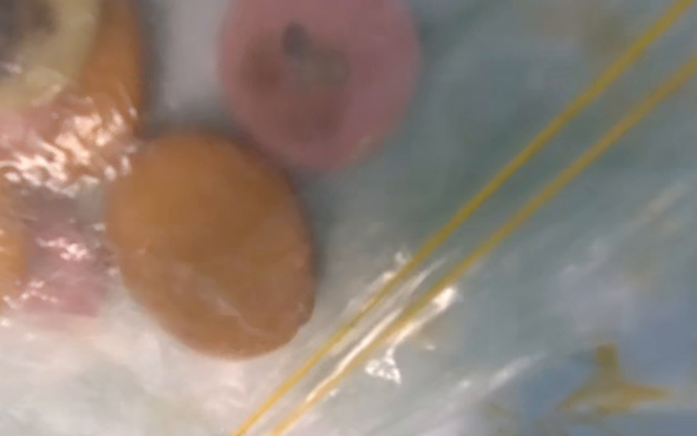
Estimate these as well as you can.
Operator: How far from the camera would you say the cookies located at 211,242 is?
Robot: 10.2 cm.
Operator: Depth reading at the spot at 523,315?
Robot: 10.1 cm.
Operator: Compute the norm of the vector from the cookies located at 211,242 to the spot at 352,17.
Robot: 4.4 cm.
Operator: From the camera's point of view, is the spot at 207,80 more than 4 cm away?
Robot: Yes.
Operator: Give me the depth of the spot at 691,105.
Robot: 8.7 cm.
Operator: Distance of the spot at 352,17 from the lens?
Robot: 8.6 cm.
